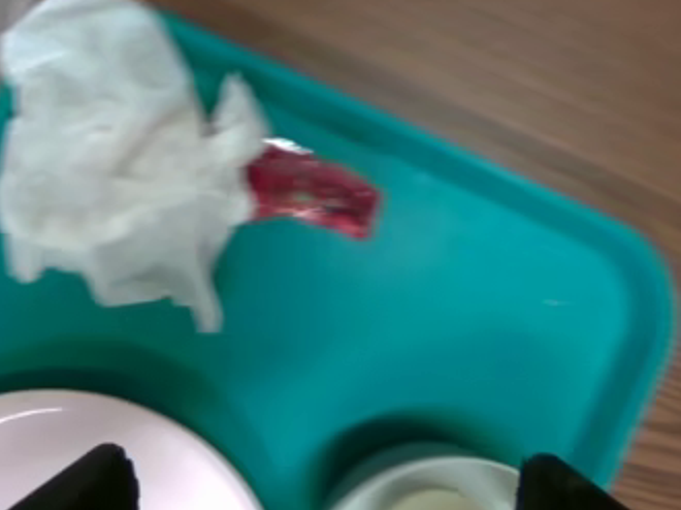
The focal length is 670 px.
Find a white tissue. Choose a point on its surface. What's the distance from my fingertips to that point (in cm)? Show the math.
Where the fingertips would meet: at (321, 480), depth ≈ 9.5 cm
White tissue: at (122, 199), depth ≈ 25.3 cm
Ahead = object depth − fingertip depth = 25.3 − 9.5 = 15.8 cm
Right of the fingertips ≈ -7.7 cm
Down from the fingertips ≈ -5.0 cm
Distance = √(ahead² + right² + down²) = √(15.8² + (-7.7)² + (-5.0)²) = 18.3 cm
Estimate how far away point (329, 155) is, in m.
0.290
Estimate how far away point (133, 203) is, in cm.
25.4
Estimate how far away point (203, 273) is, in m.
0.267
